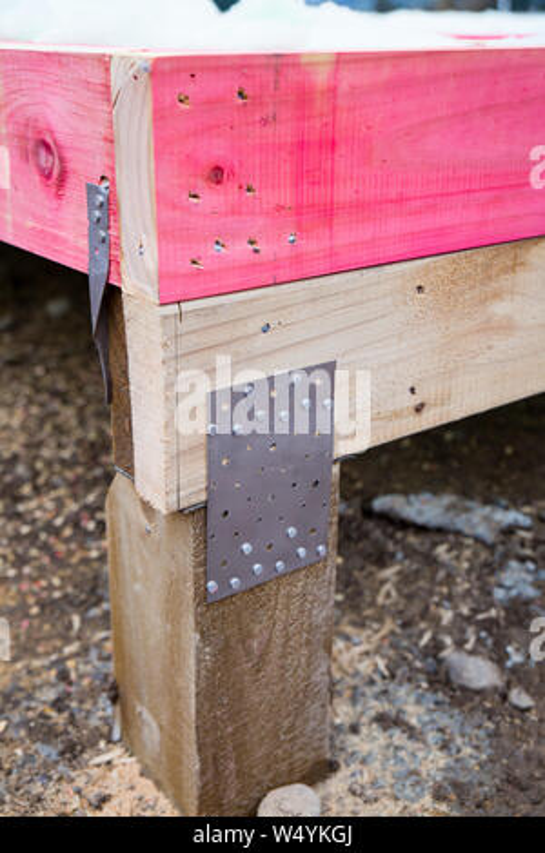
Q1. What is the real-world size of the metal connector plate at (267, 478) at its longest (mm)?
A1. 165

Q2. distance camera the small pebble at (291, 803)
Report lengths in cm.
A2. 114.6

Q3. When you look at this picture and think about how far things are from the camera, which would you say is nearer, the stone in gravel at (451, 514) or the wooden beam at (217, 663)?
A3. wooden beam

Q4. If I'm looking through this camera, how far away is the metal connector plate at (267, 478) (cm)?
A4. 101.6

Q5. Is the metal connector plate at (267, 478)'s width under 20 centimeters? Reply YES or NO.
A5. YES

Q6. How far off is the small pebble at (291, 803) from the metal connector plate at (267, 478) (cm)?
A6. 30.7

